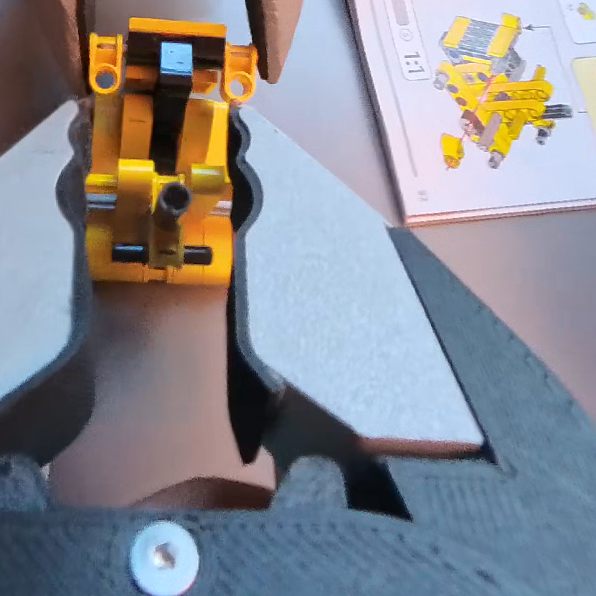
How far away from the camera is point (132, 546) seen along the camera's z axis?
5.5 cm

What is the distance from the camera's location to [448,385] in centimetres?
8.0

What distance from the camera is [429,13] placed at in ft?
0.646

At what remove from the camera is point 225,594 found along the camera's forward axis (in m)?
0.055

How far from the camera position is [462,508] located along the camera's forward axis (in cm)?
6.9

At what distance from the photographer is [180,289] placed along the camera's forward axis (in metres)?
0.162
